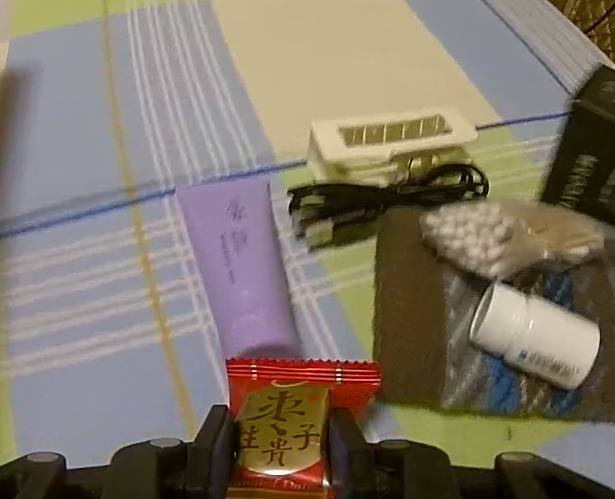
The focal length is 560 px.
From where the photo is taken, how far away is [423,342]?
20.9cm

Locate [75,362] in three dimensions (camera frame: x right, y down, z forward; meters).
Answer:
(-0.094, 0.045, 0.211)

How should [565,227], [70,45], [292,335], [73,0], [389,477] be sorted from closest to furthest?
[389,477] < [292,335] < [565,227] < [70,45] < [73,0]

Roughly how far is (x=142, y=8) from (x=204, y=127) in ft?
0.450

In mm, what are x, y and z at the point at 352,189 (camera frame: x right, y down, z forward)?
(20, -27, 251)

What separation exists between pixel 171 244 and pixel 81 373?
7.2cm

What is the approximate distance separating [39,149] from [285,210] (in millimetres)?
138

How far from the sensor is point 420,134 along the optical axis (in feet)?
0.944

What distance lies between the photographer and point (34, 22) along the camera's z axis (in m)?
0.344

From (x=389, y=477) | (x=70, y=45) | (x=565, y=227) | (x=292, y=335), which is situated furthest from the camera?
(x=70, y=45)

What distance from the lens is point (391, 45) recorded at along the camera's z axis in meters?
0.358

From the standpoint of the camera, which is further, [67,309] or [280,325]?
[67,309]

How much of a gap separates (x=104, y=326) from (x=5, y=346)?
4.5 centimetres

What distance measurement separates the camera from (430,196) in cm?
25.7

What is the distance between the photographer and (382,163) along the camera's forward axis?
0.855 ft

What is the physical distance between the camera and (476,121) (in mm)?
324

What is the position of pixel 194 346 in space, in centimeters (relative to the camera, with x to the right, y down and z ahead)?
(-4.6, 3.9, 22.2)

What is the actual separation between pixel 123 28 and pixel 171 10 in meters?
0.037

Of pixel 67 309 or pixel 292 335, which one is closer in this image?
pixel 292 335

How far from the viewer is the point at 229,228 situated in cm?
24.4

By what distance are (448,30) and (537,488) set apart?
0.368 metres

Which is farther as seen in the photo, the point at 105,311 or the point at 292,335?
the point at 105,311

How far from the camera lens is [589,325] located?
195mm
